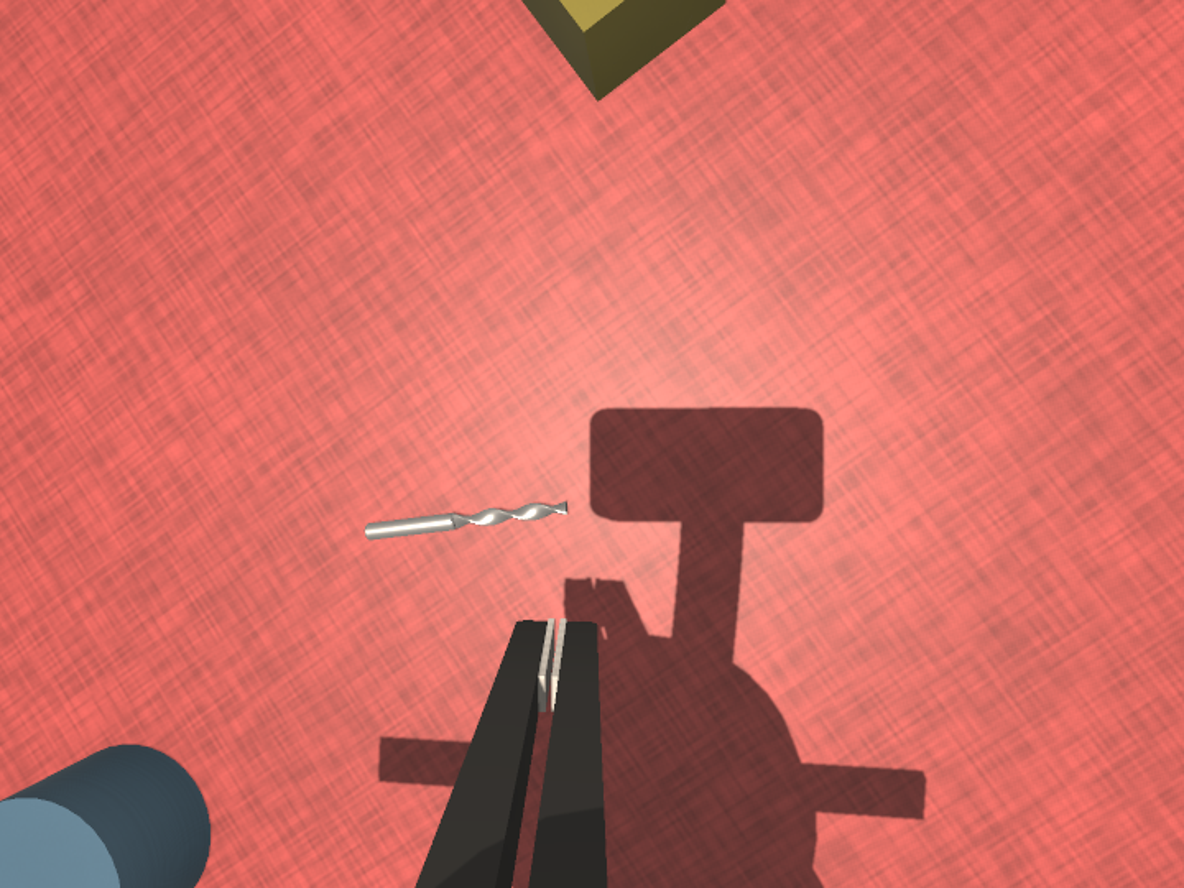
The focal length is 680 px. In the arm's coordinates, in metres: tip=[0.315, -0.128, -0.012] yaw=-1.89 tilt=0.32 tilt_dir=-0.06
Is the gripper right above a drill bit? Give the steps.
Drill bit: pixel (459, 520)
Where the gripper would land: (590, 583)
Error right in the image ≈ -0.036 m
Error up in the image ≈ 0.017 m
Image right, in the arm's axes = (cos(yaw), sin(yaw)) = (cos(-1.89), sin(-1.89)) = (-0.314, -0.949)
Image up, in the arm's axes = (-sin(yaw), cos(yaw)) = (0.949, -0.314)
Move = error right × image right + error up × image up = -0.036 × (-0.314, -0.949) + 0.017 × (0.949, -0.314) = (0.027, 0.029) m
New position = tip + move = (0.315, -0.128) + (0.027, 0.029) = (0.342, -0.099) m
Length of the move = √(0.027² + 0.029²) = 0.040 m
Lined up (within 0.02 m)? 0.040 ≥ 0.02, so no
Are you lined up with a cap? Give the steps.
Cap: pixel (107, 826)
Where the gripper would land: (590, 583)
Error right in the image ≈ -0.116 m
Error up in the image ≈ -0.059 m
Image right, in the arm's axes = (cos(yaw), sin(yaw)) = (cos(-1.89), sin(-1.89)) = (-0.314, -0.949)
Image up, in the arm's axes = (-sin(yaw), cos(yaw)) = (0.949, -0.314)
Move = error right × image right + error up × image up = -0.116 × (-0.314, -0.949) + (-0.059) × (0.949, -0.314) = (-0.020, 0.129) m
New position = tip + move = (0.315, -0.128) + (-0.020, 0.129) = (0.295, 0.001) m
Length of the move = √((-0.020)² + 0.129²) = 0.131 m
Lined up (within 0.02 m)? 0.131 ≥ 0.02, so no
